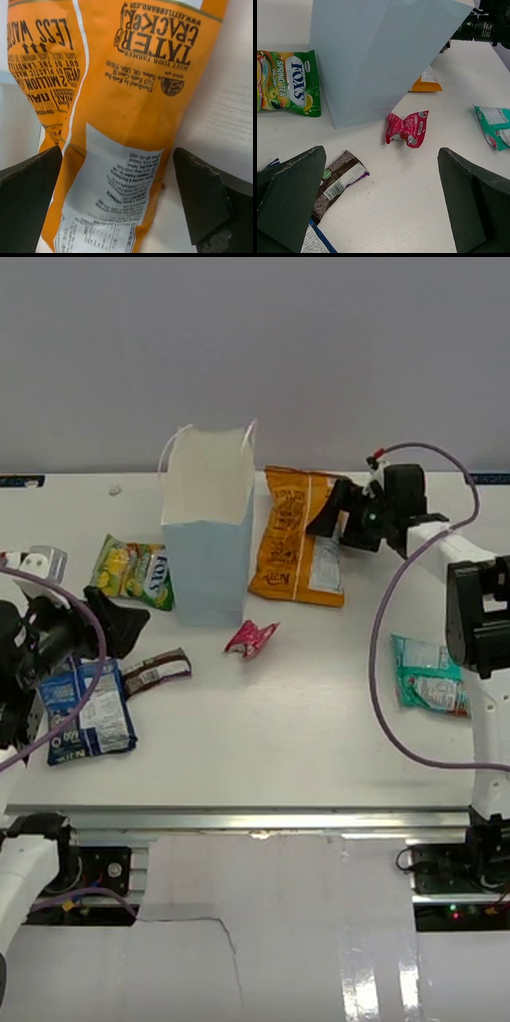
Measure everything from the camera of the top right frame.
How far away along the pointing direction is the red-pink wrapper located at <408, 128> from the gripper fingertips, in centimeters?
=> About 18.3 centimeters.
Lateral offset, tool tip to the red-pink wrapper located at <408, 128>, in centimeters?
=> Right 4.4 centimeters.
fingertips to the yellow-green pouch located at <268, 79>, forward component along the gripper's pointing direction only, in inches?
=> About 7.7 inches.
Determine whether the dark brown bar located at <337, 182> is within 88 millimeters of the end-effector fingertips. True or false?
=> False.
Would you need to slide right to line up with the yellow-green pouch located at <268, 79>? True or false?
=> False.
